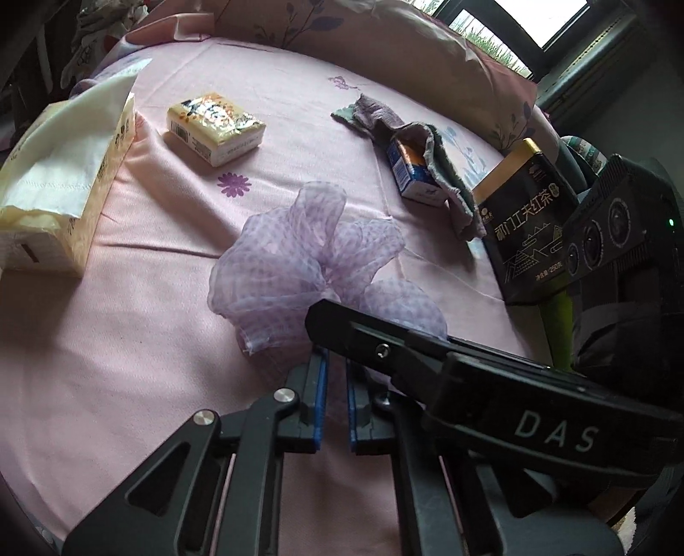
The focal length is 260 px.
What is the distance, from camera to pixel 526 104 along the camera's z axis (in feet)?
1.48

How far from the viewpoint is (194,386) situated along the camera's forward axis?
0.10 m

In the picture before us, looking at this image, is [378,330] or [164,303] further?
[164,303]

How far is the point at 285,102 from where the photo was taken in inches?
9.24

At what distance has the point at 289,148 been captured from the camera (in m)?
0.20

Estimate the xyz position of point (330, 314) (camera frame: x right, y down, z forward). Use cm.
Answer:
(-0.5, 1.3, 10.0)

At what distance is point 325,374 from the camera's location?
0.09m

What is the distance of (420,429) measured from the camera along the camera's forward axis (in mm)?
64

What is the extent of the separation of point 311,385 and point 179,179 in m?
0.14

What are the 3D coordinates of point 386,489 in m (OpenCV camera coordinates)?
(0.024, 0.118, 0.111)

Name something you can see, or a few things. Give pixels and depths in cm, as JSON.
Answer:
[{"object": "black tea tin", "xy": [525, 218], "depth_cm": 21.4}]

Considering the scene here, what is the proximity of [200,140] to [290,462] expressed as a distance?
20.6 cm

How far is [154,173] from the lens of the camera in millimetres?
131

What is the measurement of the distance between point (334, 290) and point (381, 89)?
43.2 centimetres

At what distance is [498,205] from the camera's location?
0.25 meters

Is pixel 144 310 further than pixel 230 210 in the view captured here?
No

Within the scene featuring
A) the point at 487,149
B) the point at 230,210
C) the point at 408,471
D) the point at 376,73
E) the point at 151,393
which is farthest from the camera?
the point at 487,149

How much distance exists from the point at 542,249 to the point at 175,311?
0.29 meters
